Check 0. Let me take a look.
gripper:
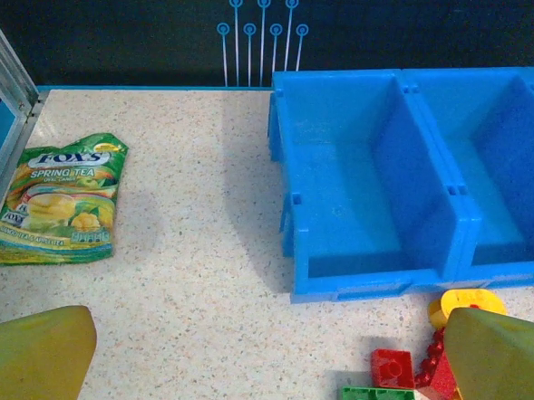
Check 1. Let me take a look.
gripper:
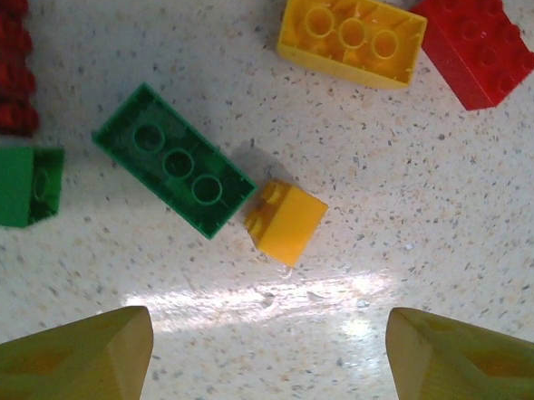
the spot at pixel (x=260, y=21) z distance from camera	0.17 m.
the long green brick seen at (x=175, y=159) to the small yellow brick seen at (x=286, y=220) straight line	0.05 m.
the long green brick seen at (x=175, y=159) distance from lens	0.15 m.
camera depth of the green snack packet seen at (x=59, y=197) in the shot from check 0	0.39 m.
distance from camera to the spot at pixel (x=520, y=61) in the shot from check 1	0.17 m.
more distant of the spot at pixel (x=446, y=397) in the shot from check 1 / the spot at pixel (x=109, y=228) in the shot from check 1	The spot at pixel (x=109, y=228) in the shot from check 1.
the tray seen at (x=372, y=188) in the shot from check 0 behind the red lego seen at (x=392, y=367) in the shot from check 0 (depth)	0.13 m.
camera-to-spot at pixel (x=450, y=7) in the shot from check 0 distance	0.47 m.
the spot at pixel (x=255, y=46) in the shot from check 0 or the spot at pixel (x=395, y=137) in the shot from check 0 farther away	The spot at pixel (x=255, y=46) in the shot from check 0.
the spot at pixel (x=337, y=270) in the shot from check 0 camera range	0.39 m.
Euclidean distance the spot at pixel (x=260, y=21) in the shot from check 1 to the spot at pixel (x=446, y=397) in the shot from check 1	0.16 m.
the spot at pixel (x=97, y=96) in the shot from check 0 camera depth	0.52 m.
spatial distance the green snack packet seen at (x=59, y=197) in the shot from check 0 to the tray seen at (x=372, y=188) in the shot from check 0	0.37 m.
